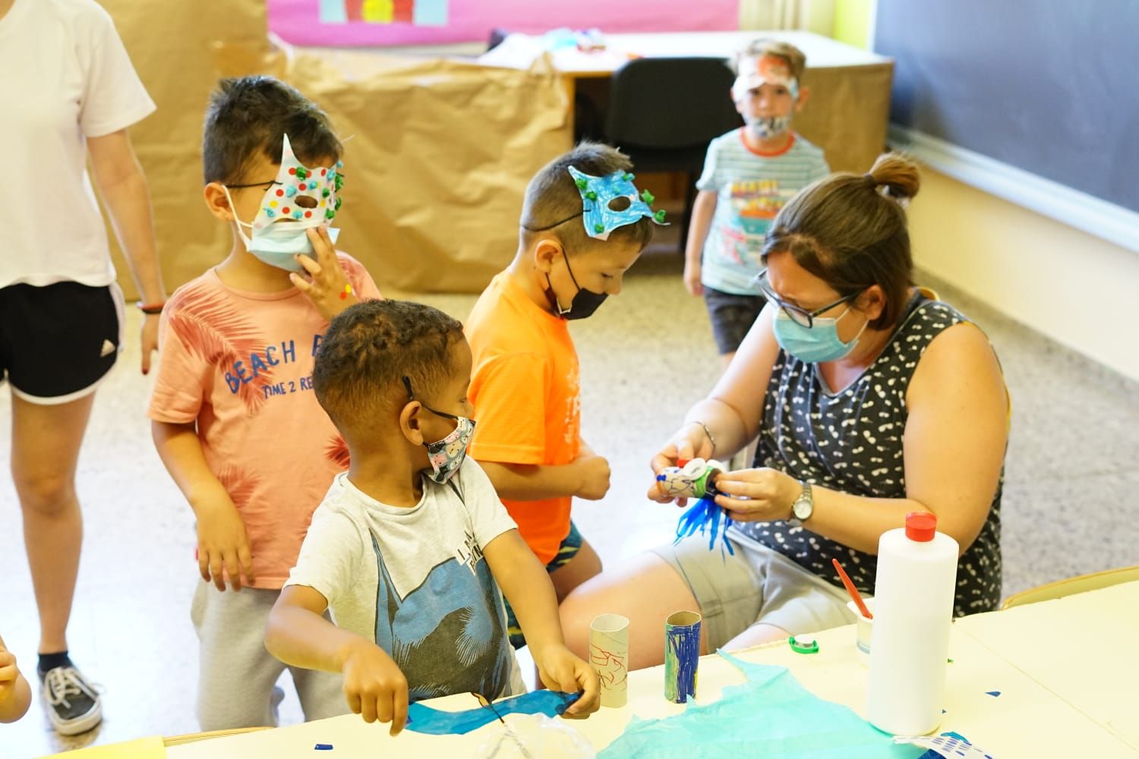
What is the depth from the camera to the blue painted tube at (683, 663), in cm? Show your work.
Opposite edges: (683, 611), (681, 703)
Actual size across the view ≈ 10.7 cm
Size in the image = √((683 − 681)² + (703 − 611)²) = 92 px
Focal length ≈ 1180 px
Distance from the camera = focal length × actual size ÷ size in the image = 1180 × 10.7 ÷ 92 = 137.2 cm
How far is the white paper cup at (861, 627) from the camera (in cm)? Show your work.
Opposite edges: (865, 598), (865, 665)
Actual size across the view ≈ 8.3 cm
Size in the image = 665 − 598 = 67 px
Distance from the camera = focal length × actual size ÷ size in the image = 1180 × 8.3 ÷ 67 = 146.2 cm
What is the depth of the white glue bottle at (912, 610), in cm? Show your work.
Opposite edges: (922, 511), (901, 736)
Actual size across the view ≈ 24.5 cm
Size in the image = √((922 − 901)² + (736 − 511)²) = 226 px
Distance from the camera = focal length × actual size ÷ size in the image = 1180 × 24.5 ÷ 226 = 127.9 cm
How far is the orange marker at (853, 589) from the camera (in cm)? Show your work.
Opposite edges: (832, 558), (870, 620)
Actual size across the view ≈ 8.9 cm
Size in the image = √((870 − 832)² + (620 − 558)²) = 73 px
Distance from the camera = focal length × actual size ÷ size in the image = 1180 × 8.9 ÷ 73 = 143.9 cm
